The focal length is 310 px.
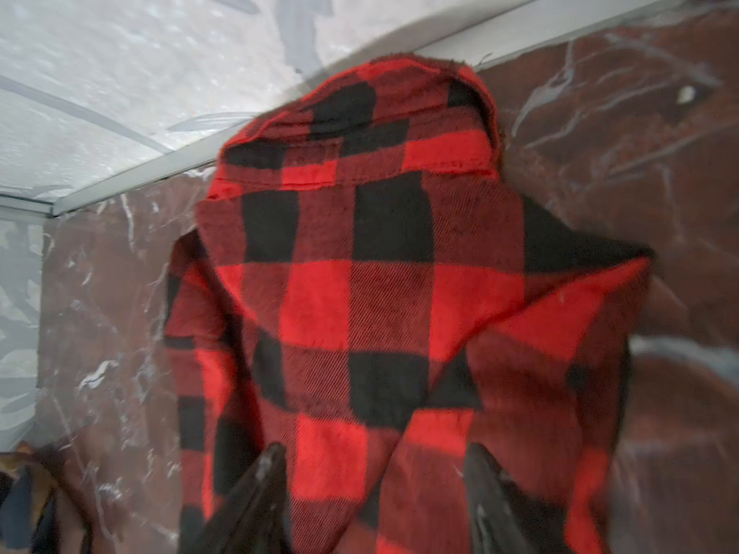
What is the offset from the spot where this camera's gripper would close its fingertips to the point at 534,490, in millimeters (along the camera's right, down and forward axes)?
(52, 11, 2)

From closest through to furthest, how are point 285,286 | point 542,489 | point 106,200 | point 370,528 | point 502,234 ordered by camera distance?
point 542,489
point 502,234
point 370,528
point 285,286
point 106,200

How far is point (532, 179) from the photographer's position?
127 millimetres

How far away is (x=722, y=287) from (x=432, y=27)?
0.163 m

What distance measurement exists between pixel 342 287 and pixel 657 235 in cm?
12.4

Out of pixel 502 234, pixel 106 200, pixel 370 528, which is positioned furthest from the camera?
pixel 106 200

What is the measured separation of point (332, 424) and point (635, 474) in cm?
12.4

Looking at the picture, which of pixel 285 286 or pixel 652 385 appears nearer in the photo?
pixel 652 385

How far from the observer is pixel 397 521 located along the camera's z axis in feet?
0.427

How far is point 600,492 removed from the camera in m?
0.109

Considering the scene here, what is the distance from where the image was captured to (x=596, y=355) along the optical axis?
100 millimetres

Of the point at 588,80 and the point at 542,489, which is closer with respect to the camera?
the point at 542,489

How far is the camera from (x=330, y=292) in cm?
15.8

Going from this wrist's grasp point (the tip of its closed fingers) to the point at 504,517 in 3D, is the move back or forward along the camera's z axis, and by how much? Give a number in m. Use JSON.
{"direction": "back", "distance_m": 0.028}

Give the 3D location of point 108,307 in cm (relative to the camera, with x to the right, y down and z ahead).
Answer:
(-28.6, 3.1, 34.3)

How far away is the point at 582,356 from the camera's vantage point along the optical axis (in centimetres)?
10.0

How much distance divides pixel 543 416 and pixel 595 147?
0.303ft

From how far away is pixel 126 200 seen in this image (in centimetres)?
32.7

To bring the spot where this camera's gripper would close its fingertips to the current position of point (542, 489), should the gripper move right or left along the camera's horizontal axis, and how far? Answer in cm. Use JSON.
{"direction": "right", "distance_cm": 5.4}

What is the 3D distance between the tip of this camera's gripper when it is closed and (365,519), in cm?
7.4

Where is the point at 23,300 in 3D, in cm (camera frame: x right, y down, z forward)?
(-57.0, 3.5, 51.6)

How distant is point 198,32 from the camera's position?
0.177 m

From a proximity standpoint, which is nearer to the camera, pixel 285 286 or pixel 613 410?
pixel 613 410

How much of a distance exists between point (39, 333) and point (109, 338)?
25.1cm

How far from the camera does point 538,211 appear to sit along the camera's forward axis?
0.112m

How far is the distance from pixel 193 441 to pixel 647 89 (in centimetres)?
30.2

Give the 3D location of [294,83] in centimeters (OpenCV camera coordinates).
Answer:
(-5.1, -12.4, 21.5)
